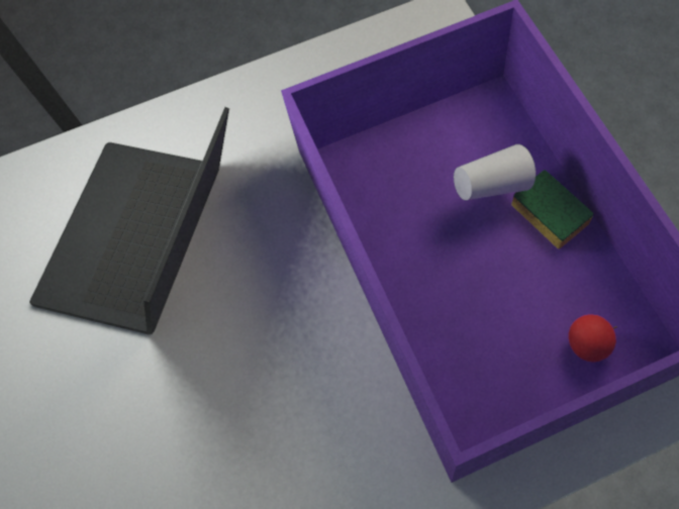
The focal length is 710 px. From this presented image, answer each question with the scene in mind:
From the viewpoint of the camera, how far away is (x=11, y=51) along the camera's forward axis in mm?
1734

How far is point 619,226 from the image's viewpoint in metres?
1.043

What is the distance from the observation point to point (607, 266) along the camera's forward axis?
42.46 inches

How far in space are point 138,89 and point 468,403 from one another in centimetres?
186.0

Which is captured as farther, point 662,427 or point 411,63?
point 411,63

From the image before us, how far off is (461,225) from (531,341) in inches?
8.62

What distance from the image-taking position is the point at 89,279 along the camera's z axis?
1158 mm

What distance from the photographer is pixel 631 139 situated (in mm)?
2179

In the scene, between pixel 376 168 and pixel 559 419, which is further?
pixel 376 168

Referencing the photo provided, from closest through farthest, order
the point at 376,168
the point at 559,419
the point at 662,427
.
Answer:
1. the point at 559,419
2. the point at 662,427
3. the point at 376,168

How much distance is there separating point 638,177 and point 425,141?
1.234ft

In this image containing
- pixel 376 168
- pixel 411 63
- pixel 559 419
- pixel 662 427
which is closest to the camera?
pixel 559 419

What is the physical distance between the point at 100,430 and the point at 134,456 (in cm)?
6.9

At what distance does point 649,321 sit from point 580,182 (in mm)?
243

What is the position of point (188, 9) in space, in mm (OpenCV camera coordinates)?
(-542, -883, 2593)

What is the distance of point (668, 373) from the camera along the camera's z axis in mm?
904

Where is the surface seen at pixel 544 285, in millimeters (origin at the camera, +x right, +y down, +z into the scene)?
(316, 48, 1077)

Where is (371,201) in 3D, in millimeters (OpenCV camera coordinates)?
(53, -88, 1171)

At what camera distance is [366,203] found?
117.0cm

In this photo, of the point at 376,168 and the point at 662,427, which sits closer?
the point at 662,427

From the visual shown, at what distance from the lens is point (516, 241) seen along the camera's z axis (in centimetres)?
111.2

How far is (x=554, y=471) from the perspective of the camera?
96.8cm

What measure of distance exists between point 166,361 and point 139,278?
144mm
